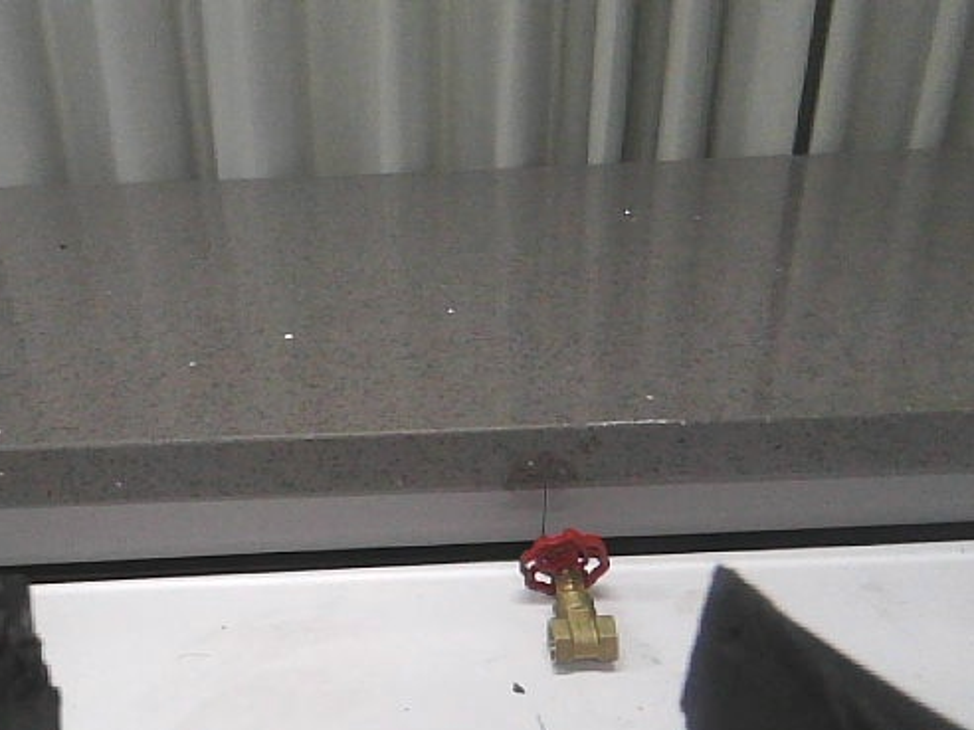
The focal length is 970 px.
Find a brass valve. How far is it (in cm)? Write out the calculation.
Pixel: (581, 634)
Edges: (561, 534), (576, 662)
Span in the image = sqrt((576 - 561)^2 + (662 - 534)^2) = 129 px
Actual span ≈ 7.2 cm
Depth = focal length * actual span / span in the image = 970 * 7.2 / 129 = 54.1 cm
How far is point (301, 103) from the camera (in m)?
1.13
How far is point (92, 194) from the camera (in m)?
1.08
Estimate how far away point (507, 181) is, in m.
1.08
